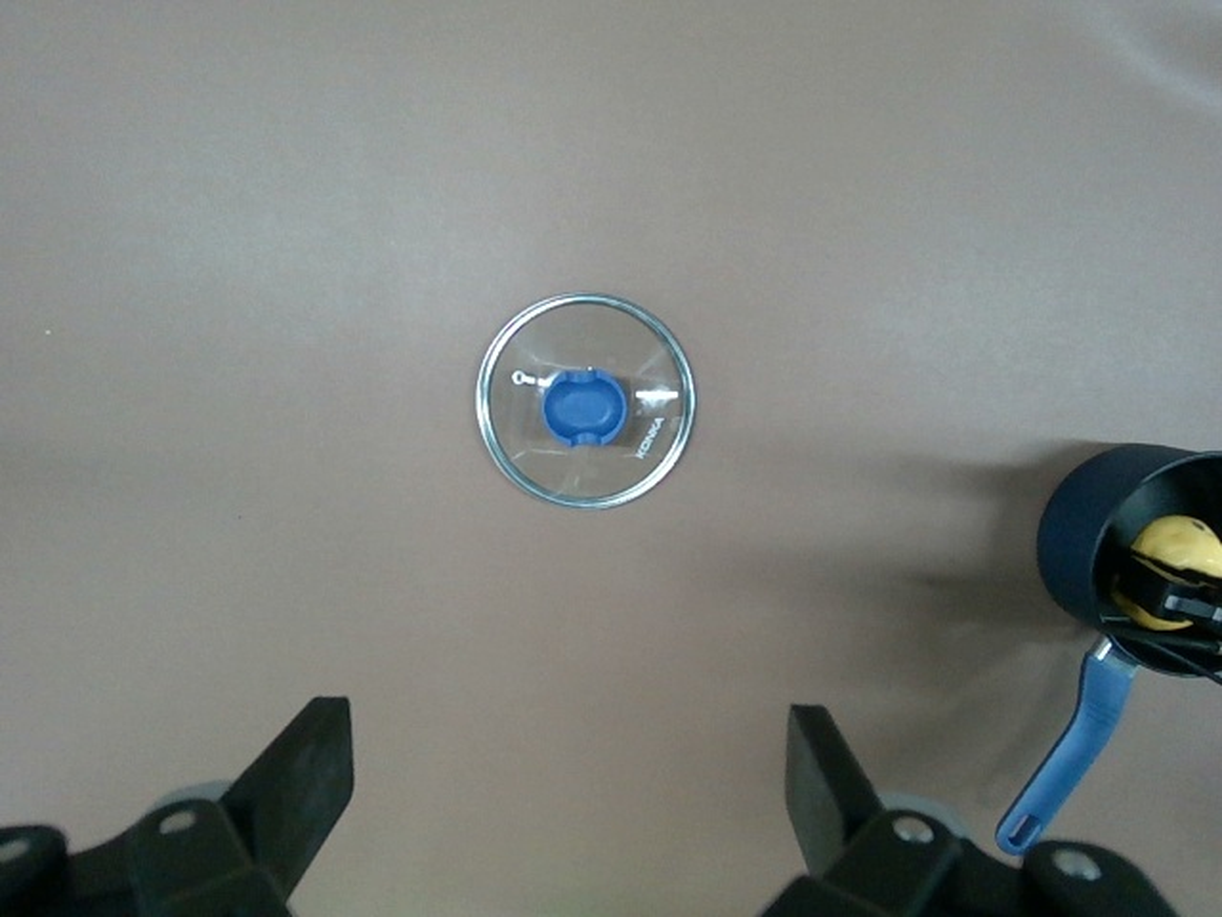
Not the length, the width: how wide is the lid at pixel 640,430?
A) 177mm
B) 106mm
A) 177mm
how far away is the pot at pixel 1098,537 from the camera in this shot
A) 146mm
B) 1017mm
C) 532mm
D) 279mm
C) 532mm
